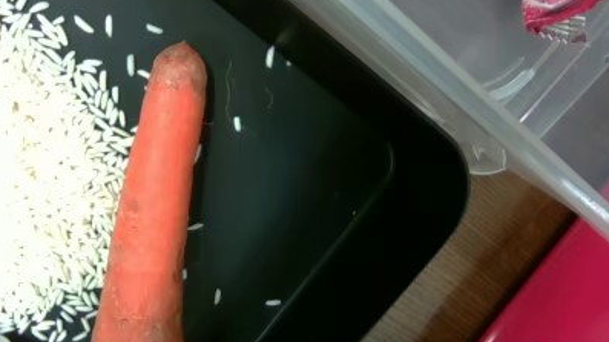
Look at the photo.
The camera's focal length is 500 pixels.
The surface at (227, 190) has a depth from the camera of 0.19 metres.
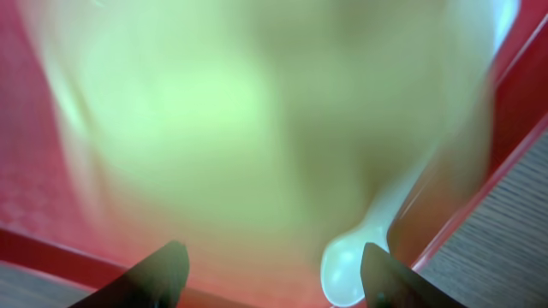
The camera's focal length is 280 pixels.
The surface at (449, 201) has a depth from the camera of 0.12 metres.
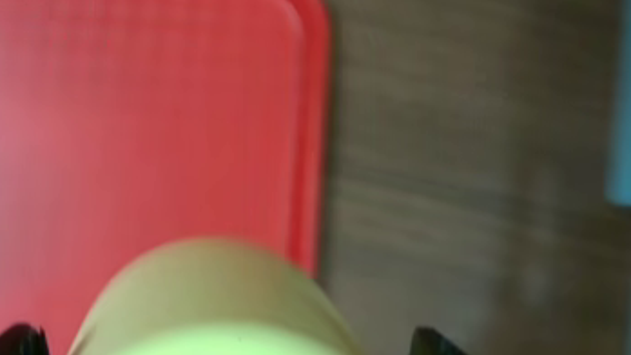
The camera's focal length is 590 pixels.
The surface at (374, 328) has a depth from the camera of 0.34 metres.
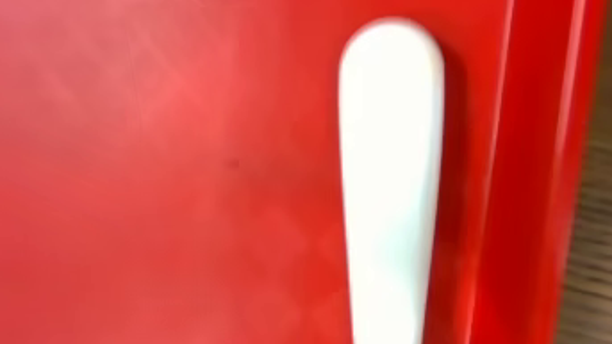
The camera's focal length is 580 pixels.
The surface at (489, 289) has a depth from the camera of 0.12 metres.
